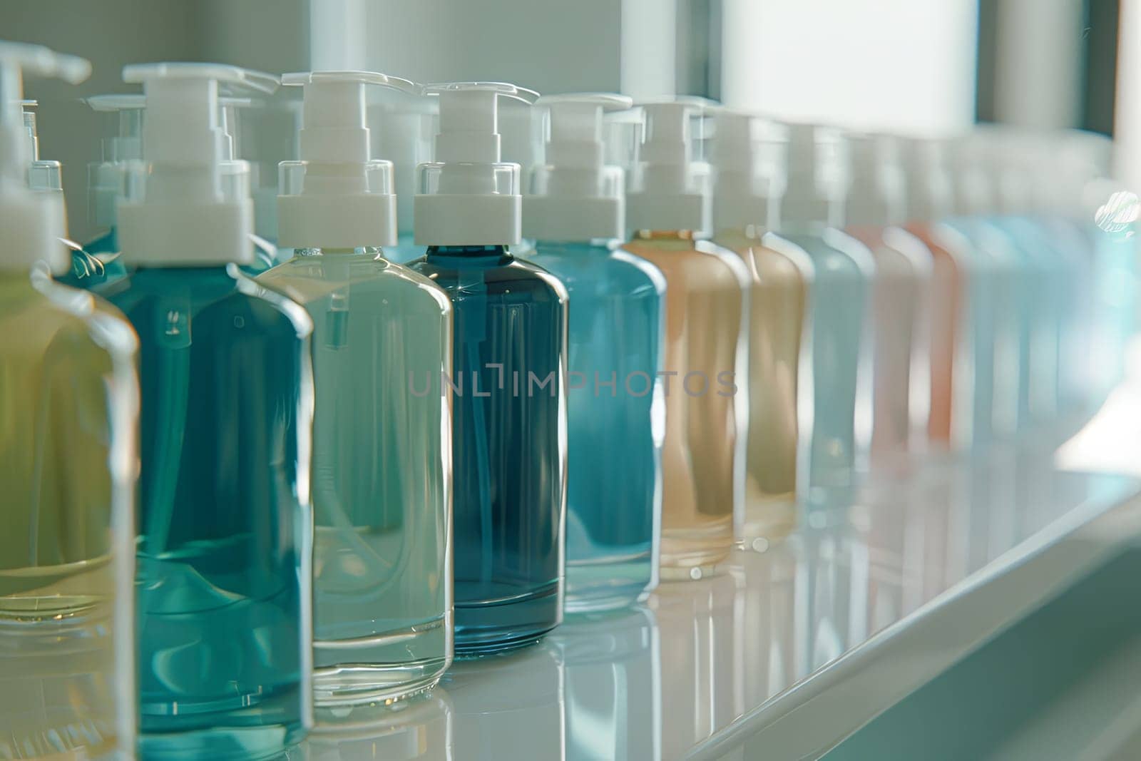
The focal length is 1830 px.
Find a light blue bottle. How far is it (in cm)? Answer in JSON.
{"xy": [368, 410], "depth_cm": 53.3}
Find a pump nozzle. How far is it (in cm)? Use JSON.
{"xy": [187, 167], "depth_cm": 48.9}
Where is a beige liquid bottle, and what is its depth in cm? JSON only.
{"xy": [692, 344], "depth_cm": 67.6}
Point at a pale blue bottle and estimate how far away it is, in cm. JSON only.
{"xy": [600, 359], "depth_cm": 63.9}
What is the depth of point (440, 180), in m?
0.570
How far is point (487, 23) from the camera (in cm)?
81.9
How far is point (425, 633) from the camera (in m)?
0.541
